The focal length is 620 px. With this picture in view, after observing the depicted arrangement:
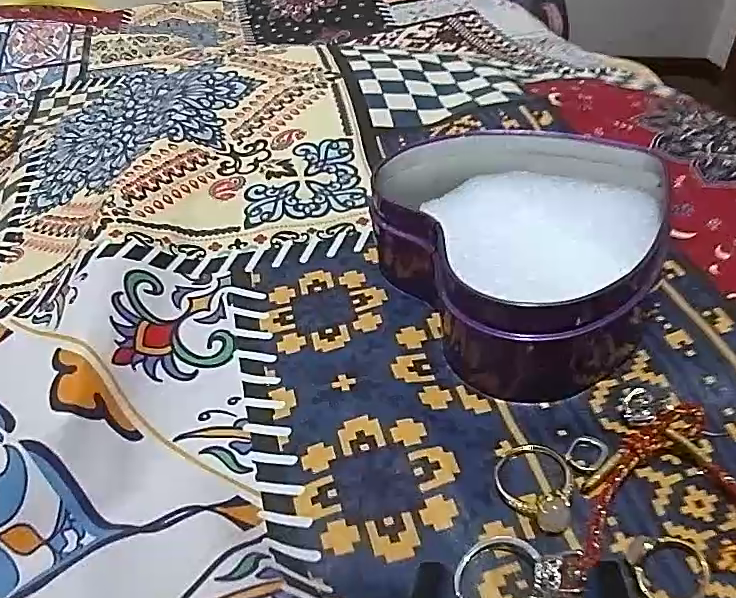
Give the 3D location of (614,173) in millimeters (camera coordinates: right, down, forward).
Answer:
(84, -47, 203)

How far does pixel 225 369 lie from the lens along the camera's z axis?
18.7 centimetres

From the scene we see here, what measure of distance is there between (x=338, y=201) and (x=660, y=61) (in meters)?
2.05

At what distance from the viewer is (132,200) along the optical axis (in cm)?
23.3

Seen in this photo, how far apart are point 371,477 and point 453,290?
0.05 meters

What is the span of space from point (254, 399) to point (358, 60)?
9.16 inches

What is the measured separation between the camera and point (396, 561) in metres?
0.13

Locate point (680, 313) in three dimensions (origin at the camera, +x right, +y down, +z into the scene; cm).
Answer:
(10.1, 0.2, 18.2)

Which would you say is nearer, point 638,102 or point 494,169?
point 494,169

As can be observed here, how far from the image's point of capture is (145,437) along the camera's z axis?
0.16m

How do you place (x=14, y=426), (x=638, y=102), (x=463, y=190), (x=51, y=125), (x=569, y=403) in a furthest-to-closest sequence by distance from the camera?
(x=51, y=125) > (x=638, y=102) > (x=463, y=190) > (x=569, y=403) > (x=14, y=426)

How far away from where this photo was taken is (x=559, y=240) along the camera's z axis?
7.19 inches

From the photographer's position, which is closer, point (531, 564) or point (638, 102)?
point (531, 564)

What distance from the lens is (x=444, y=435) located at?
0.524 ft

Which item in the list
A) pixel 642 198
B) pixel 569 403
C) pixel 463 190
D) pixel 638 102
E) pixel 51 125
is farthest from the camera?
pixel 51 125

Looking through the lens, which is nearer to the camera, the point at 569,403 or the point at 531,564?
the point at 531,564

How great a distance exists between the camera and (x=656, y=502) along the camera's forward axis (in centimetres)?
13.4

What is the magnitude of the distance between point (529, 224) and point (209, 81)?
0.21m

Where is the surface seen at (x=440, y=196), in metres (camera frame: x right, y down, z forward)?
(0.024, -0.035, 0.209)

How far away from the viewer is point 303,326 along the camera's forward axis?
7.81 inches

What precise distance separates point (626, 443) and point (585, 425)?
1.3 centimetres

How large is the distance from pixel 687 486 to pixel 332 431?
9.6 cm

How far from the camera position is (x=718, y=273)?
195 millimetres
